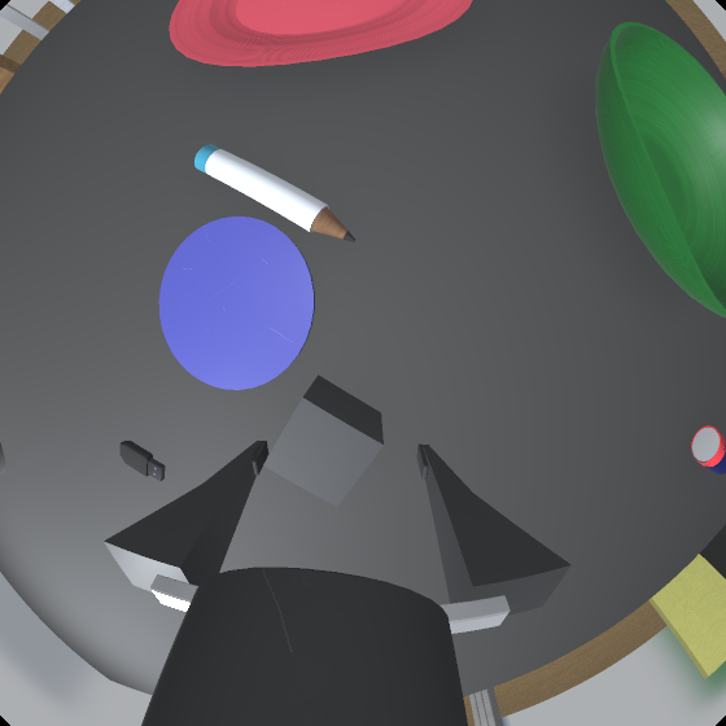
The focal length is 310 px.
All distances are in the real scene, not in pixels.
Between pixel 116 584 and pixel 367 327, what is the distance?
0.394 m

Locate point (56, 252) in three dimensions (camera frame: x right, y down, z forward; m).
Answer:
(-0.231, -0.083, 0.145)

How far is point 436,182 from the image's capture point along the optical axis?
137mm

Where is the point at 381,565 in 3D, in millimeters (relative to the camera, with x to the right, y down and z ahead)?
(13, 138, 183)

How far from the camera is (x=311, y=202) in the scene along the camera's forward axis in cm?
12.7

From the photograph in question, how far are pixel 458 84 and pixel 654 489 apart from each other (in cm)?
33.2

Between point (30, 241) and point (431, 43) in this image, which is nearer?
point (431, 43)

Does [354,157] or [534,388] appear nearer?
[354,157]

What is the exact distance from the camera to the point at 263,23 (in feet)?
0.359

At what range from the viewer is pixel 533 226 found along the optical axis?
13.9 cm

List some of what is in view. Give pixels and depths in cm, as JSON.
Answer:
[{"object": "battery", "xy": [704, 446], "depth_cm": 14.5}, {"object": "cube", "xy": [327, 442], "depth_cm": 12.4}, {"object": "plug", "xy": [141, 460], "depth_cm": 16.5}, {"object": "coaster", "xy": [236, 302], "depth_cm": 14.7}, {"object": "marker", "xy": [270, 191], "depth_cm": 12.6}]

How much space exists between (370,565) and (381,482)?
72 millimetres

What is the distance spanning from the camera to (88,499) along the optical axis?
187mm

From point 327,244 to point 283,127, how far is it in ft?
0.242

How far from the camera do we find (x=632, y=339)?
0.486 feet

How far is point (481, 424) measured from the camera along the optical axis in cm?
16.1

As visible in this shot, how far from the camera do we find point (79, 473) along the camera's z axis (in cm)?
18.2
